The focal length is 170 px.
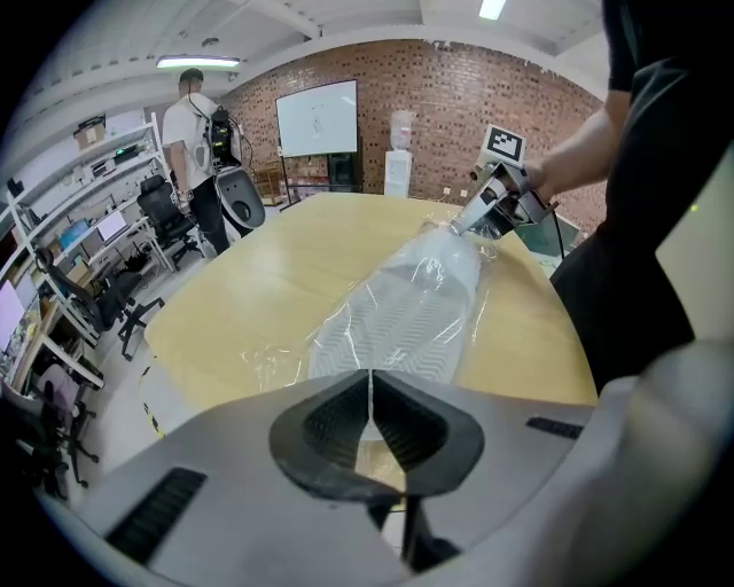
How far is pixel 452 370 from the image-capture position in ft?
0.435

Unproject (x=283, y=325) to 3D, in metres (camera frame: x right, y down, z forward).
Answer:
(-0.089, 0.040, 0.170)

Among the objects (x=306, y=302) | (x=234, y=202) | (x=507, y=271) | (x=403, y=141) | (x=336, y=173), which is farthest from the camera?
(x=336, y=173)

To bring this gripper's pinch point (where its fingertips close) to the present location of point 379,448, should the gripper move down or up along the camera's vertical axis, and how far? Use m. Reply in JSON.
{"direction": "down", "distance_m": 0.072}

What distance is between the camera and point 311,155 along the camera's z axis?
78.52 inches

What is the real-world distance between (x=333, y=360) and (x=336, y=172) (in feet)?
8.564

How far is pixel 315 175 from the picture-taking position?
2.205m

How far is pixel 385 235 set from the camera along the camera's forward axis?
310 millimetres

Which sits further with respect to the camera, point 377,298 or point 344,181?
point 344,181

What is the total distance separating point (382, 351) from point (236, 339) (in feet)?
0.499

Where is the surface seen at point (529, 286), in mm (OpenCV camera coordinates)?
(244, -2, 207)

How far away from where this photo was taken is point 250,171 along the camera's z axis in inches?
104.98

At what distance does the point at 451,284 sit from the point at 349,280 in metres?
0.130

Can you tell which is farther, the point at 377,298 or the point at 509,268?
the point at 509,268

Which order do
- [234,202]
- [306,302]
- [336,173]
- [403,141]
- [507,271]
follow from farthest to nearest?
[336,173] → [403,141] → [234,202] → [507,271] → [306,302]

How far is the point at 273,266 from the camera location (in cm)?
24.4

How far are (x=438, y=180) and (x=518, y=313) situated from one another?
2646 millimetres

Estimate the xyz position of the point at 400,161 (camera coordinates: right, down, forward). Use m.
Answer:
(0.410, -1.610, 1.892)

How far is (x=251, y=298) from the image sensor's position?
196 mm

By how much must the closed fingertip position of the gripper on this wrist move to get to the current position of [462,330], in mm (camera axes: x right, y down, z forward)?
(88, -9, 51)

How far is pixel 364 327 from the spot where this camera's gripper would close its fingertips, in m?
0.063

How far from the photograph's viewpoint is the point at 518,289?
20.2cm

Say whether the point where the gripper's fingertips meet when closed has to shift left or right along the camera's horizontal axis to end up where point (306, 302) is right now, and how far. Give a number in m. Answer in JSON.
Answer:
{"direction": "left", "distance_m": 0.079}

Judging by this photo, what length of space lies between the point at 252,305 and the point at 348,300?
118 mm

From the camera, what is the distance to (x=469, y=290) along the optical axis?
196 millimetres

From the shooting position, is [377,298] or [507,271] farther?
[507,271]

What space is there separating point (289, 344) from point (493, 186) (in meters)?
0.335
